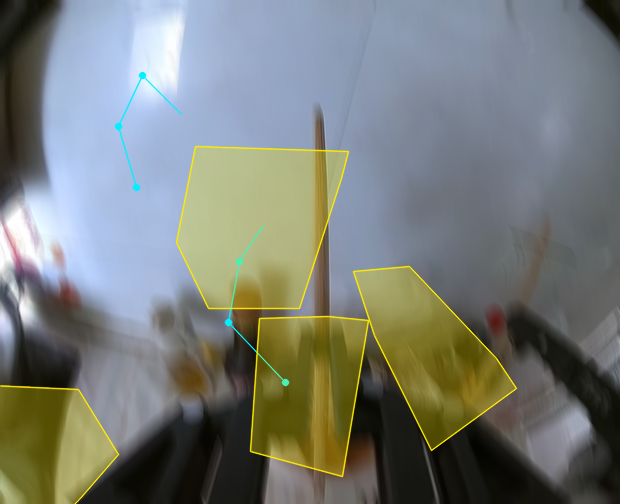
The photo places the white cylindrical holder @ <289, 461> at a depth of 159 millimeters.
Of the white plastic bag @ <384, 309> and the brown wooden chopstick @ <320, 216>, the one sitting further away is the white plastic bag.
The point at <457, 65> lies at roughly 146 millimeters from the camera.
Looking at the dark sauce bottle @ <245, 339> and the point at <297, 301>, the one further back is the point at <297, 301>.
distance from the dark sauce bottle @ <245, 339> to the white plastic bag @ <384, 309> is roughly 169 millimeters
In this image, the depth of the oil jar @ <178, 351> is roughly 268 millimeters.
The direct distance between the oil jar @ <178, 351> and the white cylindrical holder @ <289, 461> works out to 190 millimeters.
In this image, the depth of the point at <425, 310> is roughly 257 millimeters.
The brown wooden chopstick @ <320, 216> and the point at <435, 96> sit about 163 millimeters from each other.
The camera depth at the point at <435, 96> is 168 millimeters.
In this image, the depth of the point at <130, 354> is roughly 352 millimeters.
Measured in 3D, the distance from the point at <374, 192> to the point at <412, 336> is 277 millimeters.
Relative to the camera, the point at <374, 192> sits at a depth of 230 millimeters.
